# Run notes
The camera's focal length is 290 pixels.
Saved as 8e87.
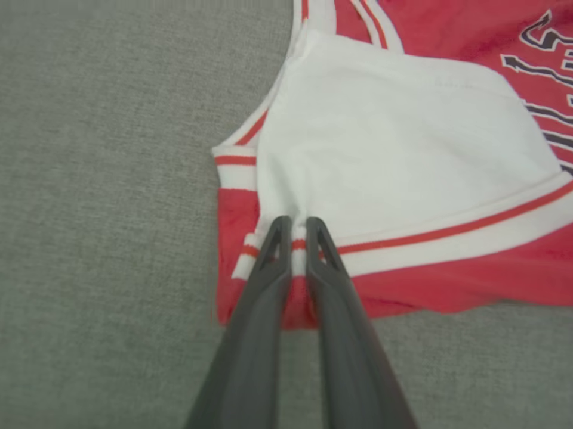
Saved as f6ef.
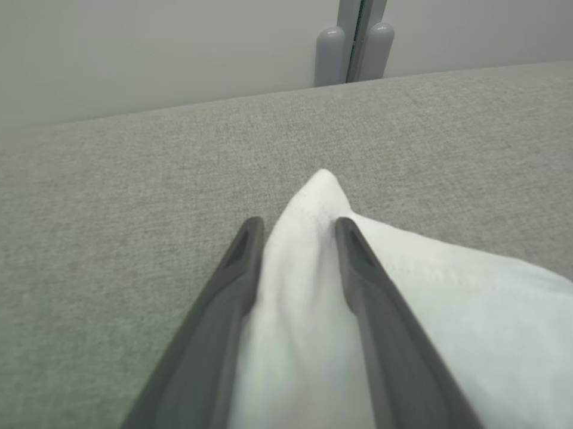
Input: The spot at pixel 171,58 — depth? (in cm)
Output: 38.5 cm
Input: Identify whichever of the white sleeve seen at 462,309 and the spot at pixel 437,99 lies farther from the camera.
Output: the spot at pixel 437,99
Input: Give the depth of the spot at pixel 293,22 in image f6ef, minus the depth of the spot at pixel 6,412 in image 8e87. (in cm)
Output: 26.6 cm
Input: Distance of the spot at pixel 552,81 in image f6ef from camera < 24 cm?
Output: yep
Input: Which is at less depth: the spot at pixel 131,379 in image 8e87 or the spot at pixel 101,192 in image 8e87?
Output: the spot at pixel 131,379 in image 8e87
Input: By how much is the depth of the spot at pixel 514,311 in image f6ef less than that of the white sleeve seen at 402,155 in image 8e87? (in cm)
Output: 3.7 cm
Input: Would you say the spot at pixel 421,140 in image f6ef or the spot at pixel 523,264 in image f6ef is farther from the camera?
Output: the spot at pixel 421,140 in image f6ef
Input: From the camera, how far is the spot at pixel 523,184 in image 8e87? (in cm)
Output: 12.0 cm
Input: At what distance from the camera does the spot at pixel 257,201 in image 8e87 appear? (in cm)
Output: 11.6 cm
